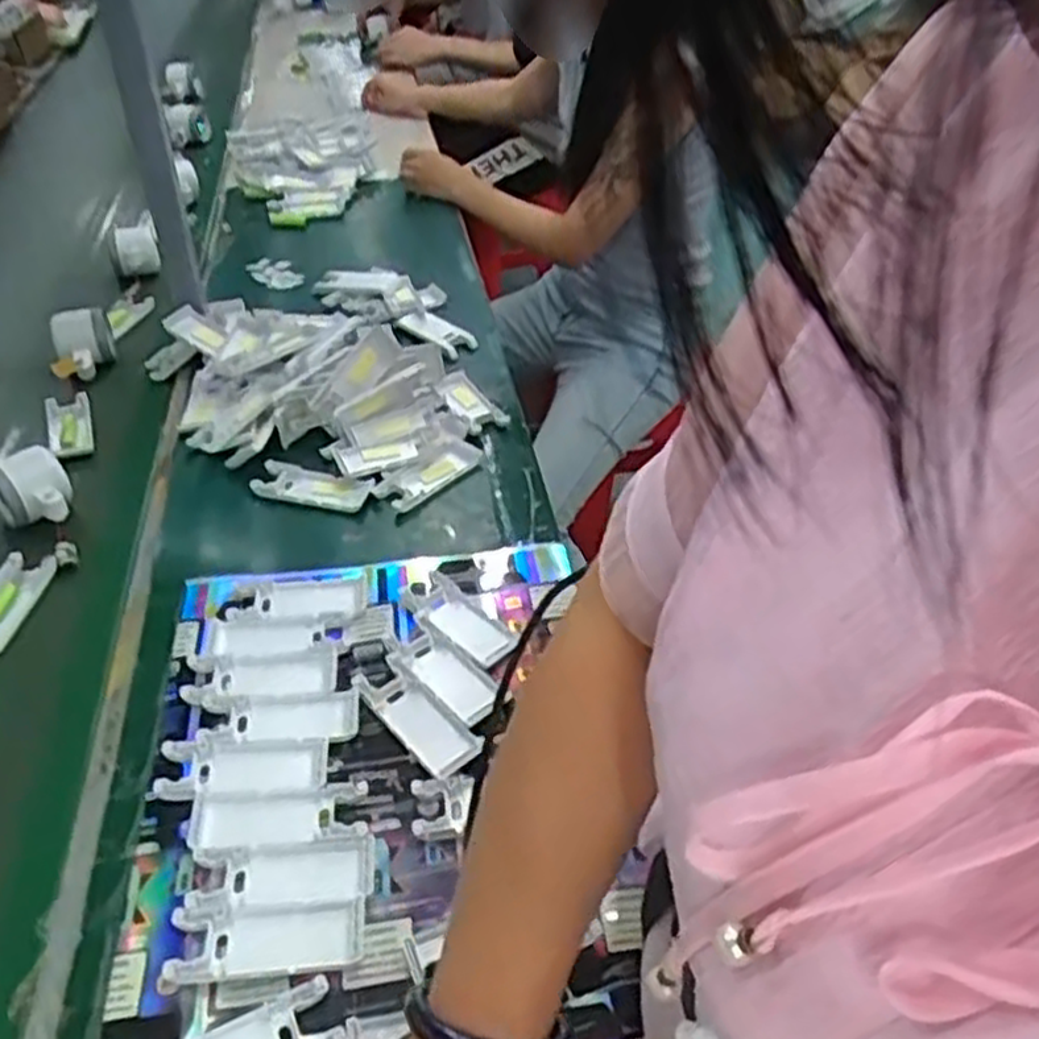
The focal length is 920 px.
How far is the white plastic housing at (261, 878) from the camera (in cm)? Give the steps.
Endpoints: (174, 910), (373, 873)
Actual size: about 11.9 cm
Size in the image = sqrt((373 - 174)^2 + (910 - 873)^2) = 202 px
Distance = focal length * actual size / size in the image = 920 * 11.9 / 202 = 54.2 cm
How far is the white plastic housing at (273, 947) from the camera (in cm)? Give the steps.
Endpoints: (163, 966), (362, 941)
Actual size: about 11.3 cm
Size in the image = sqrt((362 - 163)^2 + (966 - 941)^2) = 201 px
Distance = focal length * actual size / size in the image = 920 * 11.3 / 201 = 51.7 cm
